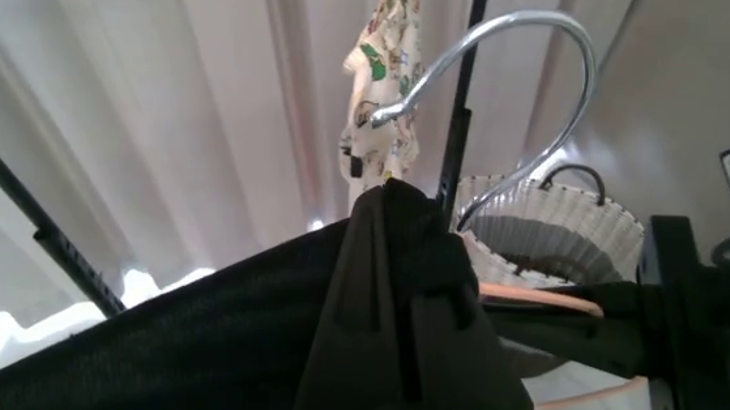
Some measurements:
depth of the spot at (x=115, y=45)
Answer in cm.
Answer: 82.5 centimetres.
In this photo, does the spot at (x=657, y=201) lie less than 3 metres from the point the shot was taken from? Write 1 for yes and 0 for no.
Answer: 1
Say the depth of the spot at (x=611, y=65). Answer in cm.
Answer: 156.9 centimetres.
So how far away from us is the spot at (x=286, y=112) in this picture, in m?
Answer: 1.092 metres.
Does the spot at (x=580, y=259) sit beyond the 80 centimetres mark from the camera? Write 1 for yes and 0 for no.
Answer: 1
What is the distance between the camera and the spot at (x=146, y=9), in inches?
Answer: 31.7 inches.
